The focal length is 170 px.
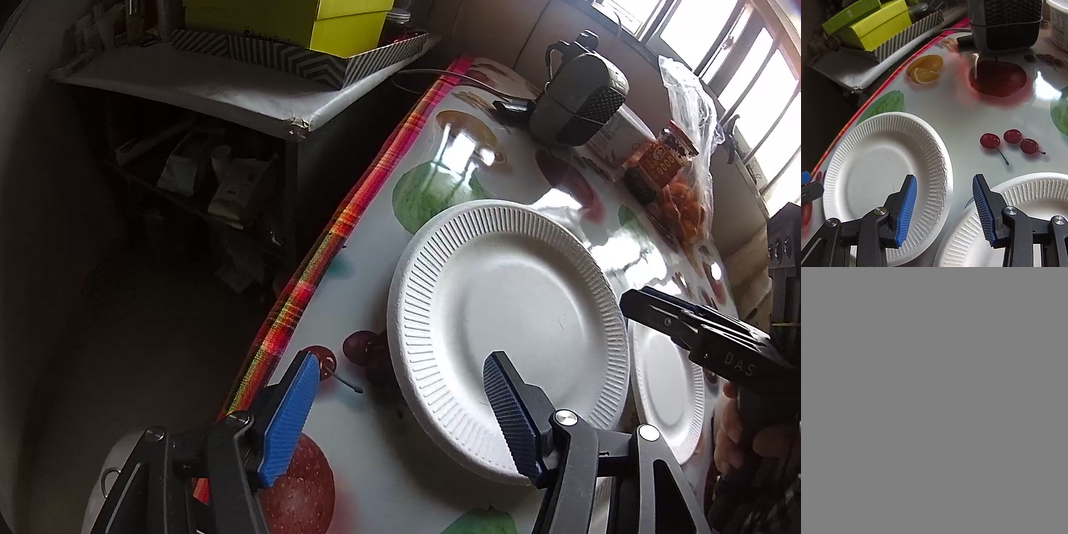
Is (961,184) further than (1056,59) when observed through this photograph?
No

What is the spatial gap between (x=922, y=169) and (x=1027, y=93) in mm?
159

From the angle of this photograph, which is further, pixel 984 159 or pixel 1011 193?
pixel 984 159

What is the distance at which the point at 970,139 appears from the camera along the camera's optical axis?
0.175 m

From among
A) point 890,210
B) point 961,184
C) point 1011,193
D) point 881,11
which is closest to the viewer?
point 890,210

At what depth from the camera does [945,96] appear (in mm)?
218

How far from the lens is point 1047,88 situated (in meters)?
0.180

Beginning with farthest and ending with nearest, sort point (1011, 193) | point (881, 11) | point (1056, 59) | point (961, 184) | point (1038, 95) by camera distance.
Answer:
point (881, 11) > point (1056, 59) > point (1038, 95) > point (961, 184) > point (1011, 193)

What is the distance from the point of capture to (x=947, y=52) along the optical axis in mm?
274

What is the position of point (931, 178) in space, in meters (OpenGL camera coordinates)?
(-0.003, -0.041, -0.151)

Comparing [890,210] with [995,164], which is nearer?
[890,210]

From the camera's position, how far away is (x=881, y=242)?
61mm

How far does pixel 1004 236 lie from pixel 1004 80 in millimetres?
198

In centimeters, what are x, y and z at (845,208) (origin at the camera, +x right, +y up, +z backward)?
(-11.1, -9.2, -17.2)

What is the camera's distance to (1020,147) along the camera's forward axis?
0.503 feet

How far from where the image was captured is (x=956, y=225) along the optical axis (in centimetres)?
12.2

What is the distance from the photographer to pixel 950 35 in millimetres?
313

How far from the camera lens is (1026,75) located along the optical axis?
0.201 m

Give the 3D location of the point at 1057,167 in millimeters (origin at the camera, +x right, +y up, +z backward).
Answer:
(120, -34, -130)

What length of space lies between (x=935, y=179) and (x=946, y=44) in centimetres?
25.6

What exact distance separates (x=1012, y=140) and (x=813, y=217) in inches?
11.42

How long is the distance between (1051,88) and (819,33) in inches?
37.36

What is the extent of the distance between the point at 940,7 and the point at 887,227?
0.564 m
